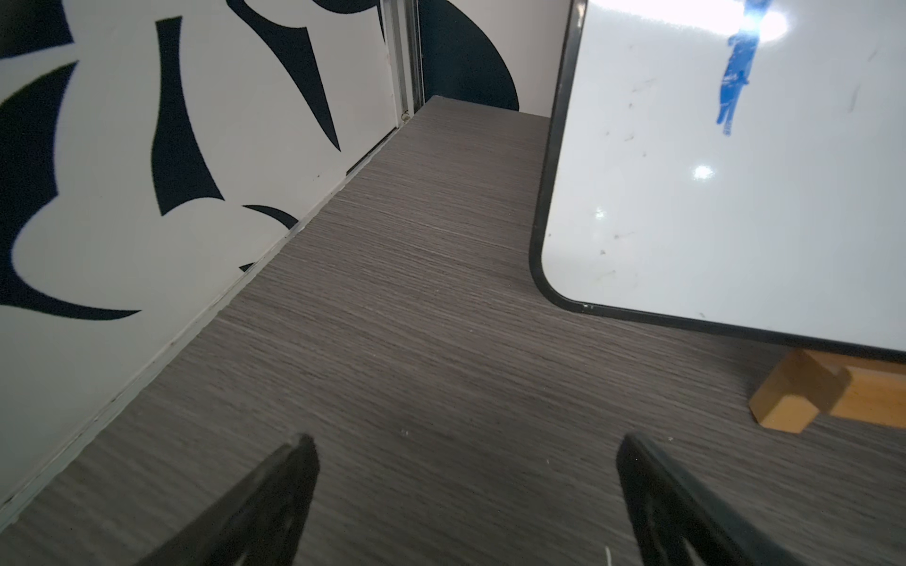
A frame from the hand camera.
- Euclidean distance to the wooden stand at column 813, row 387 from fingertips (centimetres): 16.0
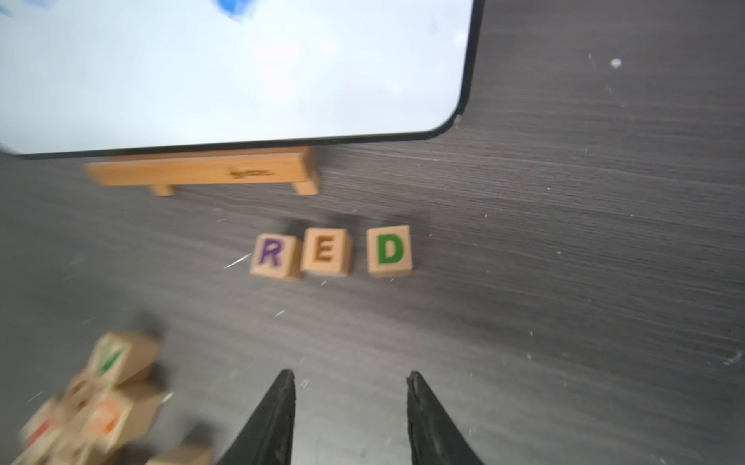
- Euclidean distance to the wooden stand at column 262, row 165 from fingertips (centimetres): 15.5
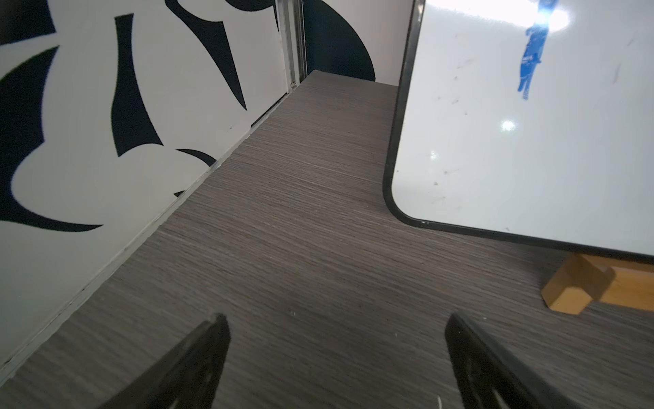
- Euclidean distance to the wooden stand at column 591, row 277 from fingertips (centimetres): 16.0
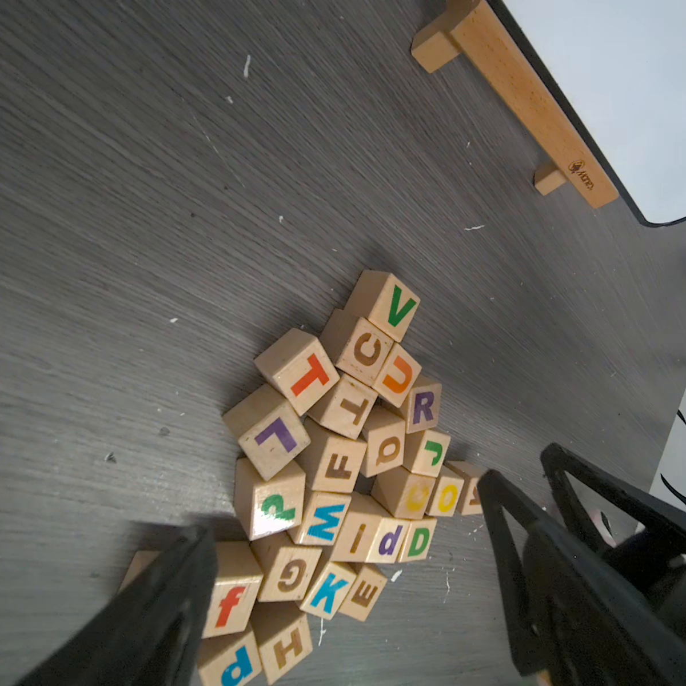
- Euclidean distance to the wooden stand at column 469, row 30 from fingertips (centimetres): 22.8
